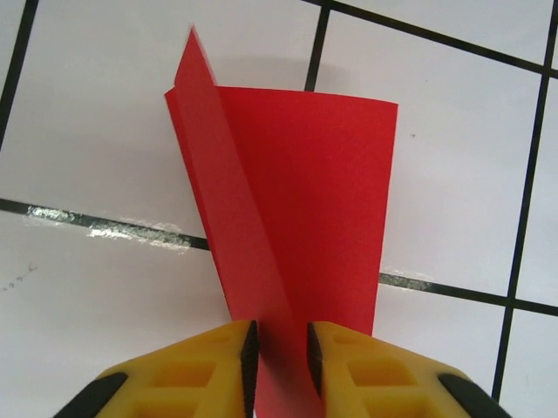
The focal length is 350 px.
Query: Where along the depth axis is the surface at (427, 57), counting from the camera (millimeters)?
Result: approximately 138 millimeters
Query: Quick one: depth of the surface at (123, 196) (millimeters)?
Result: approximately 119 millimeters
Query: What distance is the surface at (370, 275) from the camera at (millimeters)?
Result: approximately 129 millimeters
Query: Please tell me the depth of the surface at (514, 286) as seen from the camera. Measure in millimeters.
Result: approximately 141 millimeters
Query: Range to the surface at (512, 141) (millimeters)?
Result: approximately 143 millimeters
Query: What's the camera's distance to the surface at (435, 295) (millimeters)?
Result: approximately 135 millimeters
